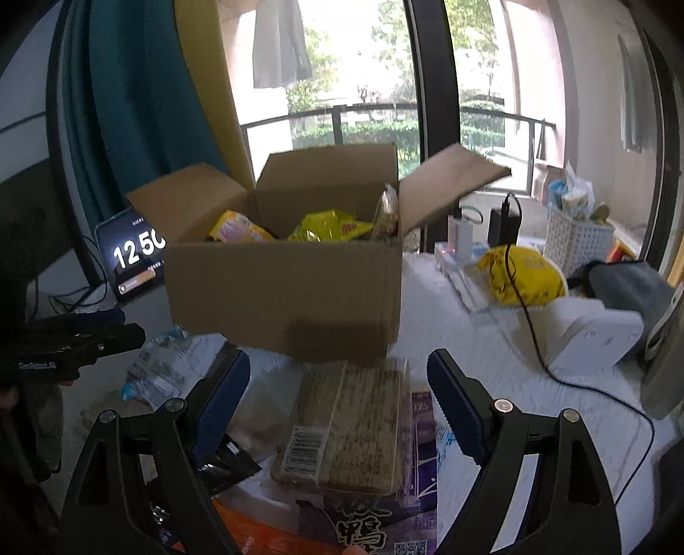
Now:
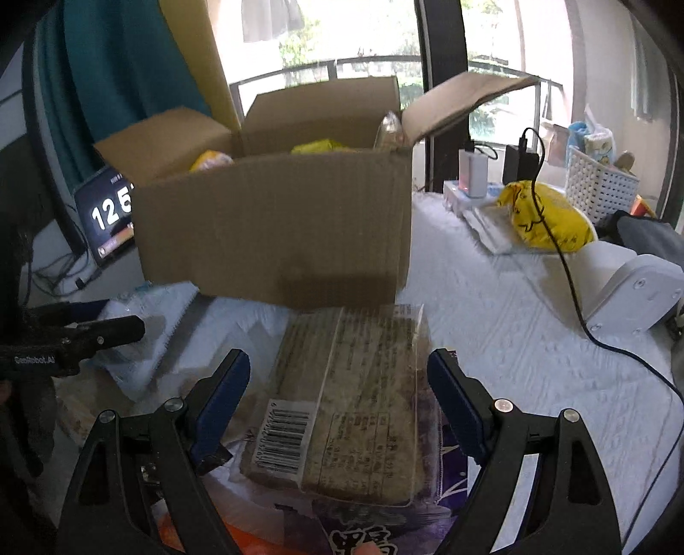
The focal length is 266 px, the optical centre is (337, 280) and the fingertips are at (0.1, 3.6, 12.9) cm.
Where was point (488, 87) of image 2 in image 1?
[472, 174]
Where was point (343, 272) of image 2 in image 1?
[344, 332]
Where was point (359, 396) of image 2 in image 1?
[358, 423]
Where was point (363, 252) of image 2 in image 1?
[361, 318]
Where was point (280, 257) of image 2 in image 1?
[293, 317]
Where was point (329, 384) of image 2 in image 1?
[336, 415]
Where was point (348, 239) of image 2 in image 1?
[350, 309]
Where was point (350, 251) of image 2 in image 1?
[352, 317]
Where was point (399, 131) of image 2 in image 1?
[395, 210]
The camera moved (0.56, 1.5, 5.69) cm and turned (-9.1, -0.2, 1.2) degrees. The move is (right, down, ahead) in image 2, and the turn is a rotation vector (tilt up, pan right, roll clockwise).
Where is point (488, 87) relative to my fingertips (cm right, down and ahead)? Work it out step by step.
Match in image 1: (472, 174)
Lens distortion: too large to triangulate
Estimated depth: about 13.9 cm
Right of the camera: about 11.7 cm
Down from the camera: about -15.1 cm
From the fingertips = (right, down, depth) - fingertips = (11.7, -15.1, 13.9) - (0.1, 3.6, 12.9) = (11.6, -18.7, 1.0) cm
Would closing now pinch that exact spot? no
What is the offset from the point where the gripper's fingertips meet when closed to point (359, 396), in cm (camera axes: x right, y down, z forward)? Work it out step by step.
Match in image 1: (358, 423)
Lens distortion: too large to triangulate
Estimated depth: about 11.0 cm
Right of the camera: about 1.0 cm
Down from the camera: about 5.2 cm
From the fingertips = (right, down, depth) - fingertips = (1.0, 5.2, 11.0) - (0.1, 3.6, 12.9) = (0.9, 1.6, -1.9) cm
Would closing now pinch that exact spot? yes
